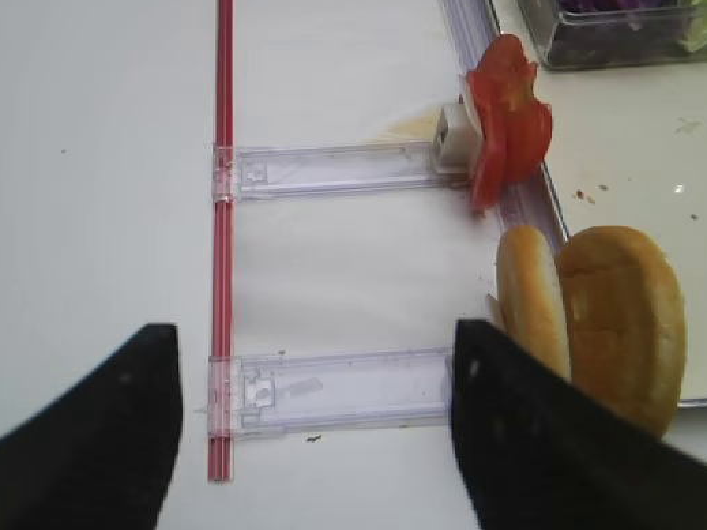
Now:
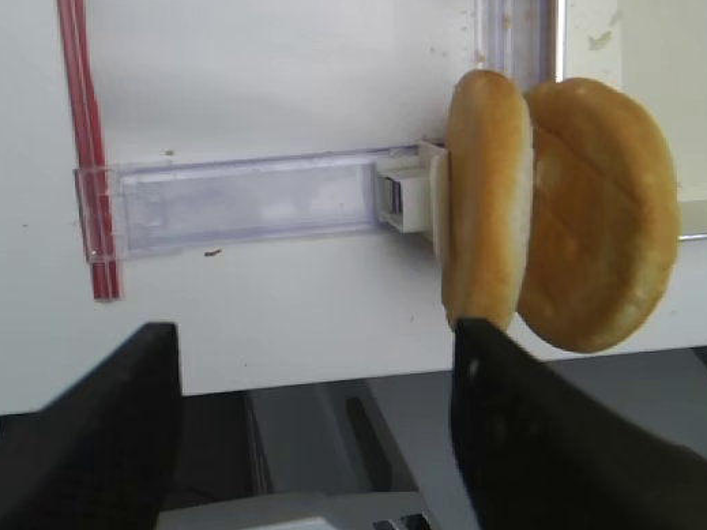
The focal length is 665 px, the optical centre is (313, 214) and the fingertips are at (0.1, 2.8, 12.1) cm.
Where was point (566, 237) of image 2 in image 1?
[606, 335]
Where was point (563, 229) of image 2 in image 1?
[602, 331]
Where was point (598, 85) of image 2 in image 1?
[595, 228]
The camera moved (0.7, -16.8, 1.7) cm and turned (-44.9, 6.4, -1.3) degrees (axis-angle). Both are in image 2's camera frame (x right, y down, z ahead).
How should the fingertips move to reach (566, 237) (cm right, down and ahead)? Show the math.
Same point in image 1: (606, 335)
Lens distortion: small
Without the rotation = (606, 335) rotated by (44.9, -6.4, 1.3) degrees = (566, -229)
Disparity in y = -229 − 237 = -466 px
Pixels from centre = -229 − 214 = -443 px
Depth = (focal length × move down − pixels from centre × move ahead) ÷ disparity = (665 × (-16.8) − (-443) × 1.7) ÷ (-466) = (-11172 − (-753.1)) ÷ (-466) = -10418.9 ÷ (-466) = 22.4 cm
Right of the camera = (x − centre x) × depth ÷ focal length = (566 − 313) × 22.4 ÷ 665 = 8.5 cm
Down from the camera = (y − centre y) × depth ÷ focal length = (237 − 214) × 22.4 ÷ 665 = 0.8 cm
Offset = (right, down, depth) − fingertips = (8.5, 0.8, 22.4) − (0.1, 2.8, 12.1) = (8.4, -2.0, 10.3) cm
Between the fingers? no
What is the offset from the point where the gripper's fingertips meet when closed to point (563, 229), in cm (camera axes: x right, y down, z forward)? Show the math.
Same point in image 1: (602, 331)
Lens distortion: small
Without the rotation = (602, 331) rotated by (44.9, -6.4, 1.3) degrees = (563, -235)
Disparity in y = -235 − 229 = -464 px
Pixels from centre = -235 − 214 = -449 px
Depth = (focal length × move down − pixels from centre × move ahead) ÷ disparity = (665 × (-16.8) − (-449) × 1.7) ÷ (-464) = (-11172 − (-763.3)) ÷ (-464) = -10408.7 ÷ (-464) = 22.4 cm
Right of the camera = (x − centre x) × depth ÷ focal length = (563 − 313) × 22.4 ÷ 665 = 8.4 cm
Down from the camera = (y − centre y) × depth ÷ focal length = (229 − 214) × 22.4 ÷ 665 = 0.5 cm
Offset = (right, down, depth) − fingertips = (8.4, 0.5, 22.4) − (0.1, 2.8, 12.1) = (8.3, -2.3, 10.3) cm
Between the fingers? no
